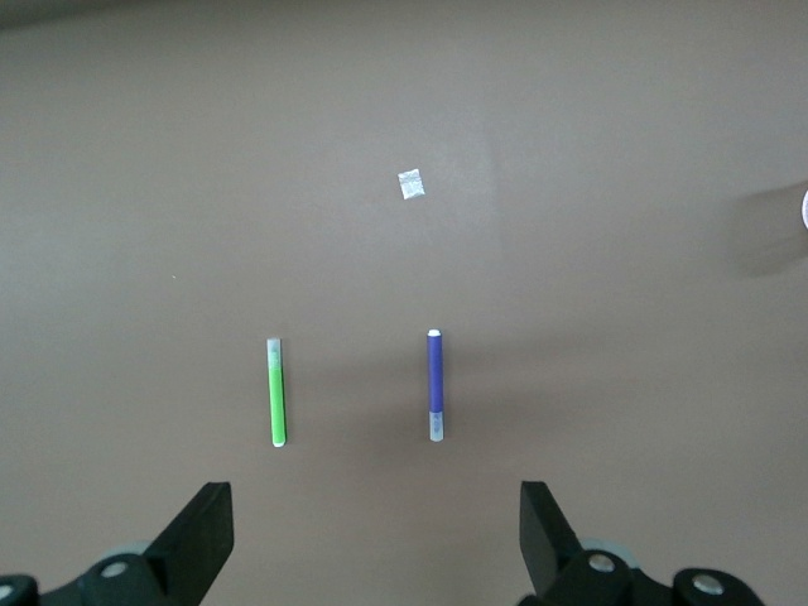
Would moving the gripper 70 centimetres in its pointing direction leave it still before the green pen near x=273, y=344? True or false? false
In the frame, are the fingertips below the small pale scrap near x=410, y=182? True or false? true
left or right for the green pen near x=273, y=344 left
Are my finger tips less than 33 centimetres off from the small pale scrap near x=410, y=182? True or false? false
